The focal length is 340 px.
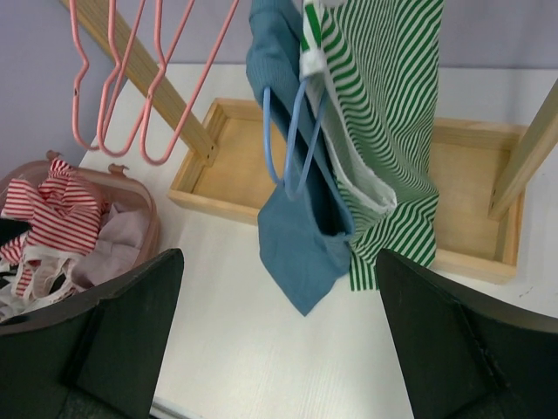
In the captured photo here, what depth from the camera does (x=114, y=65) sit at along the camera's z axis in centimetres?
91.4

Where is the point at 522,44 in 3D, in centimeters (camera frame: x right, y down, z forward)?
(40.6, -28.4, 57.1)

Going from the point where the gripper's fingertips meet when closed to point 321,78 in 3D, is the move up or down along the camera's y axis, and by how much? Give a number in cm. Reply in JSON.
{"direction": "up", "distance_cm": 9.9}

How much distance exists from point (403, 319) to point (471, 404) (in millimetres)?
42

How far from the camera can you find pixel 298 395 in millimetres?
490

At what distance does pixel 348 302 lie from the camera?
525 mm

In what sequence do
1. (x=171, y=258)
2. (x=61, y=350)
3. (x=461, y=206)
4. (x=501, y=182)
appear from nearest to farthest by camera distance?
(x=61, y=350), (x=171, y=258), (x=501, y=182), (x=461, y=206)

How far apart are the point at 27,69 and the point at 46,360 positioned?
0.89m

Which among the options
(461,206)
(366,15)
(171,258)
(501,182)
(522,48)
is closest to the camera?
(171,258)

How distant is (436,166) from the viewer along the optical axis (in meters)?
0.57

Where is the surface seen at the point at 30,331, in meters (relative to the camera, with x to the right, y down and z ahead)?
(-0.048, 0.023, 0.065)

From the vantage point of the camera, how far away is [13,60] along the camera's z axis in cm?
69.6

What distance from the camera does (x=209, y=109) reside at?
70.4 cm

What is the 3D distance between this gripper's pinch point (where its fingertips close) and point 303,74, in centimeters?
10.5

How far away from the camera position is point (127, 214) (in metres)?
0.60

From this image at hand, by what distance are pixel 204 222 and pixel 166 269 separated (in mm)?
537

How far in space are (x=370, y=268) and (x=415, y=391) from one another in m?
0.41

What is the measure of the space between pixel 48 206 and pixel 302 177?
1.785 feet

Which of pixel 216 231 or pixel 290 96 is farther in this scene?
pixel 216 231

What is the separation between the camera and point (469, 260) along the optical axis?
17.95 inches

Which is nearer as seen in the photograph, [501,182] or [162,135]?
[501,182]

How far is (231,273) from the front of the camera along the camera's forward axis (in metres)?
0.60

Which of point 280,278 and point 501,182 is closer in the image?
point 501,182

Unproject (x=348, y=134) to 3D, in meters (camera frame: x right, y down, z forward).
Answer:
(0.050, -0.059, 0.258)

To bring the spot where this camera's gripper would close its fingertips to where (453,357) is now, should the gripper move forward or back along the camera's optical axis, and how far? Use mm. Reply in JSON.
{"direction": "back", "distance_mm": 65}

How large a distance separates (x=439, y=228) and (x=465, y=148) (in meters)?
0.15

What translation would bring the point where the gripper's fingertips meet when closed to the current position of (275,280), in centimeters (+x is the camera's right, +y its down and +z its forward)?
(-1.1, 9.3, 42.1)
